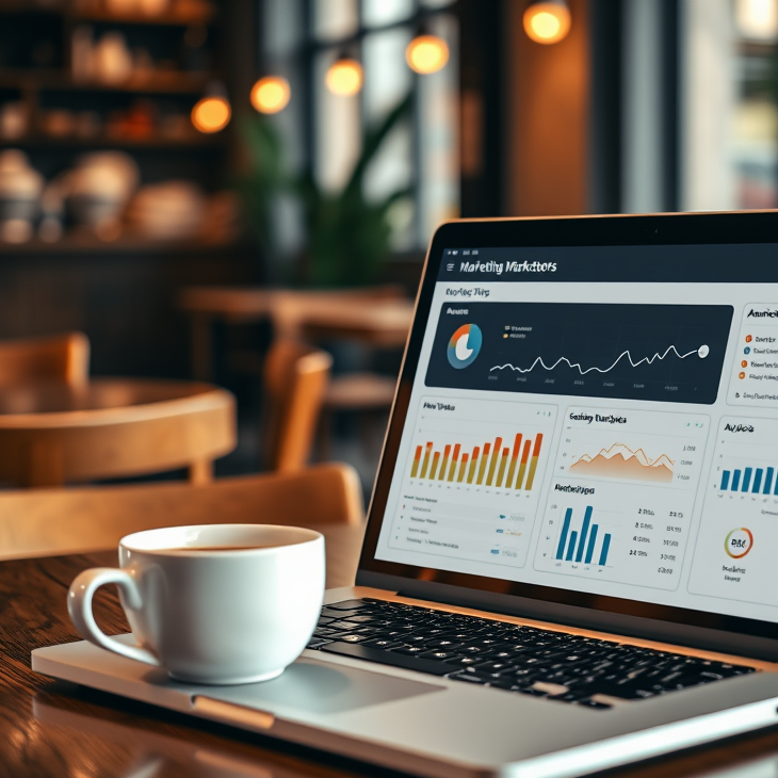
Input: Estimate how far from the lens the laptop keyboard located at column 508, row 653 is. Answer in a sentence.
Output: I'd say 0.948 m.
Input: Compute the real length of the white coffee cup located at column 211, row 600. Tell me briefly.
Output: Looks like 0.114 m.
